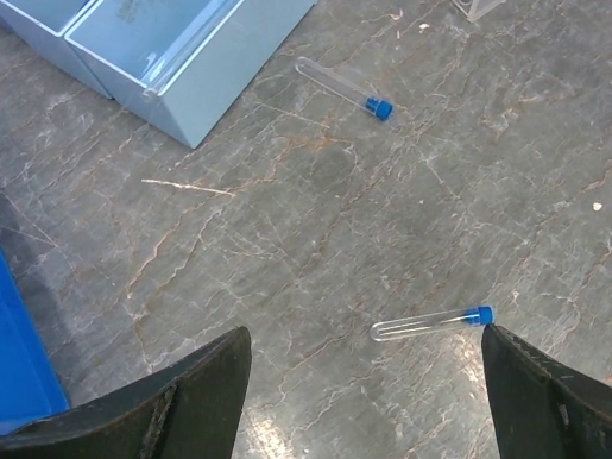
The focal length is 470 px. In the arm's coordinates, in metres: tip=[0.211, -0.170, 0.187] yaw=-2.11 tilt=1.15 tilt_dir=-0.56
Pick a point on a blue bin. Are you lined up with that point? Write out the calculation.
Blue bin: at (23, 390)
Going straight down, the gripper lands at: (358, 375)
Gap right in the picture ≈ -0.196 m
Gap up in the picture ≈ -0.011 m
Picture right, in the arm's axes = (cos(yaw), sin(yaw)) = (cos(-2.11), sin(-2.11)) = (-0.513, -0.858)
Picture up, in the arm's axes = (-sin(yaw), cos(yaw)) = (0.858, -0.513)
Move = gap right × picture right + gap up × picture up = -0.196 × (-0.513, -0.858) + (-0.011) × (0.858, -0.513) = (0.091, 0.174) m
New position = tip + move = (0.211, -0.170) + (0.091, 0.174) = (0.302, 0.004) m
Length of the move = √(0.091² + 0.174²) = 0.196 m
Lined up (within 0.02 m)? 0.196 ≥ 0.02, so no
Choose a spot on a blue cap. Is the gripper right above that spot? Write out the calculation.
Blue cap: at (382, 108)
Going straight down, the gripper lands at: (358, 375)
Gap right in the picture ≈ 0.018 m
Gap up in the picture ≈ 0.197 m
Picture right, in the arm's axes = (cos(yaw), sin(yaw)) = (cos(-2.11), sin(-2.11)) = (-0.513, -0.858)
Picture up, in the arm's axes = (-sin(yaw), cos(yaw)) = (0.858, -0.513)
Move = gap right × picture right + gap up × picture up = 0.018 × (-0.513, -0.858) + 0.197 × (0.858, -0.513) = (0.160, -0.117) m
New position = tip + move = (0.211, -0.170) + (0.160, -0.117) = (0.371, -0.287) m
Length of the move = √(0.160² + (-0.117)²) = 0.198 m
Lined up (within 0.02 m)? 0.198 ≥ 0.02, so no
